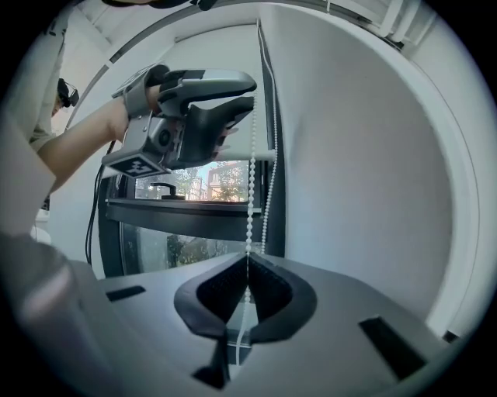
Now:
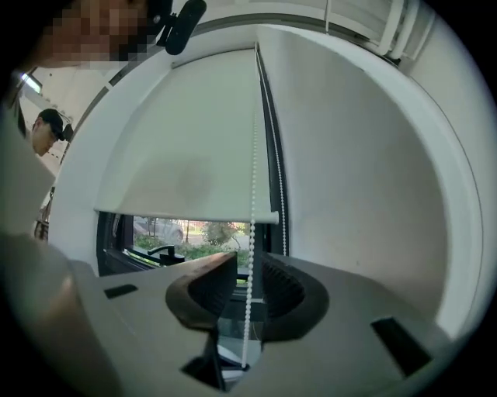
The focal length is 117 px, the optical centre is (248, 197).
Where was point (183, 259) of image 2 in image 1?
[184, 197]
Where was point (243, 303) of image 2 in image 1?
[242, 219]
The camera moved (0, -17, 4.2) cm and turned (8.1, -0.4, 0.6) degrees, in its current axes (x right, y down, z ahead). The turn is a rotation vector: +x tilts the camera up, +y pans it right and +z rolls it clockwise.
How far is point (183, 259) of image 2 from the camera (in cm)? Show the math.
Match in image 1: (184, 197)
Lens distortion: too large to triangulate
Estimated depth ≈ 37.5 cm
